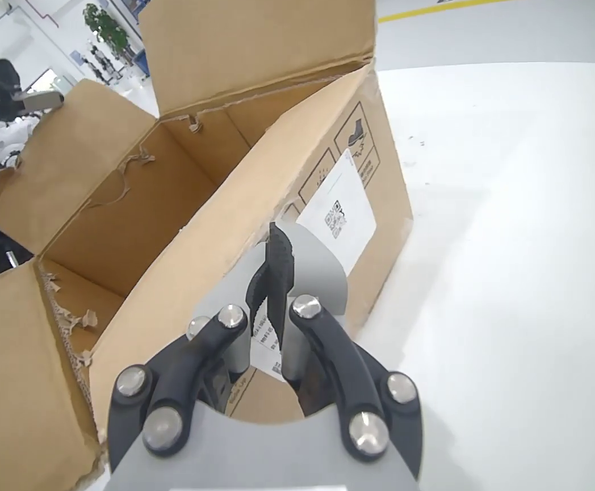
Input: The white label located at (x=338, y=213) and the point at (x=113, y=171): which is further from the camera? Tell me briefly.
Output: The point at (x=113, y=171), it's more distant.
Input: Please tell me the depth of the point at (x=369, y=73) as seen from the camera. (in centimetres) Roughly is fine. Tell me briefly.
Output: Somewhere near 16 centimeters.
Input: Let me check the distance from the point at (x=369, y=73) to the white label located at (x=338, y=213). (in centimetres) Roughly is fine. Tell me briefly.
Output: About 9 centimeters apart.
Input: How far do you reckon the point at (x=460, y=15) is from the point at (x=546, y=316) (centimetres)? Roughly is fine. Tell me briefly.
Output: They're about 215 centimeters apart.
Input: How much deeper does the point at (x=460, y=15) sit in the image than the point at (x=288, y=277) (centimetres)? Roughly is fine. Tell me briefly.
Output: Roughly 150 centimeters farther from the camera.
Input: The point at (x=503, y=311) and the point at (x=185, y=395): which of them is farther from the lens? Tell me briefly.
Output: the point at (x=503, y=311)
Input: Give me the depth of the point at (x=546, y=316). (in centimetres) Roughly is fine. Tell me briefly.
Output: 19 centimeters, roughly.
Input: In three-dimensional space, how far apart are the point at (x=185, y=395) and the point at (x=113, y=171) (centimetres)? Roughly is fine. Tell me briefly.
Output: About 33 centimeters, straight-line.
